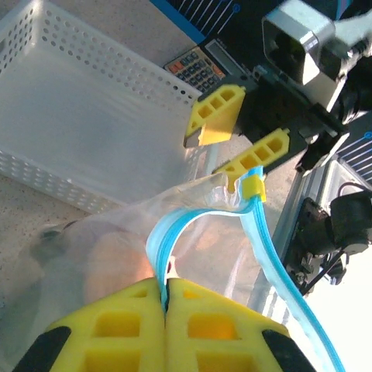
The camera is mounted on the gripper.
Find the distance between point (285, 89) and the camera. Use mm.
The camera is 246 millimetres from point (285, 89).

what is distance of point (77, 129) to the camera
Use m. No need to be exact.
0.45 metres.

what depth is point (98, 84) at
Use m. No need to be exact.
Maybe 0.50 metres.

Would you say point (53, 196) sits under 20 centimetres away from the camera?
no

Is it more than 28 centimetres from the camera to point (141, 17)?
yes

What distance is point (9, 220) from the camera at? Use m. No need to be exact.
0.35 metres, roughly.

